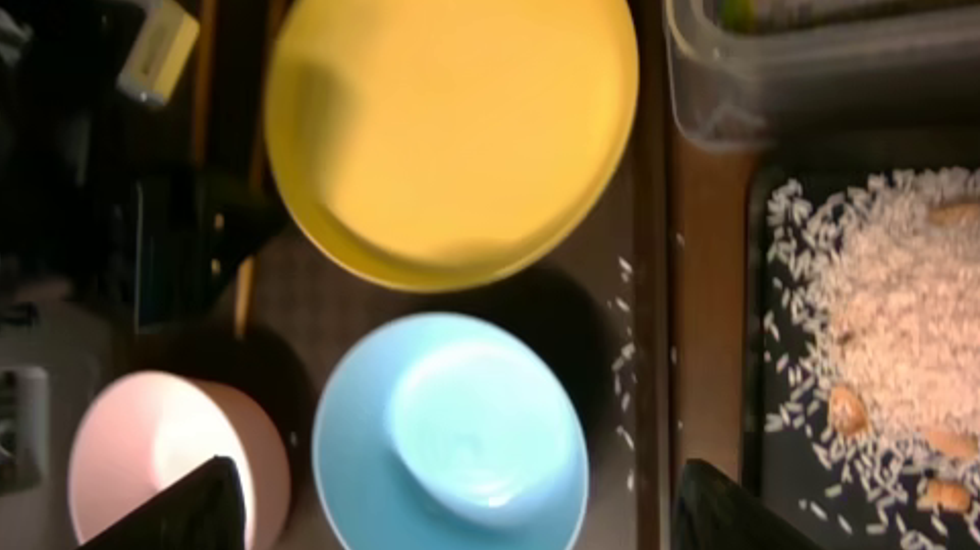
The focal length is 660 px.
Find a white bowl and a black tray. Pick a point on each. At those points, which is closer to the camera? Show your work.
White bowl: pixel (164, 420), depth: about 35.3 cm
Black tray: pixel (581, 308), depth: about 29.4 cm
Comparison: 29.4 < 35.3
Closer: black tray
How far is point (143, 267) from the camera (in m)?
0.25
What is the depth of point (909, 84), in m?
0.22
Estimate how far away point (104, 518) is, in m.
0.35
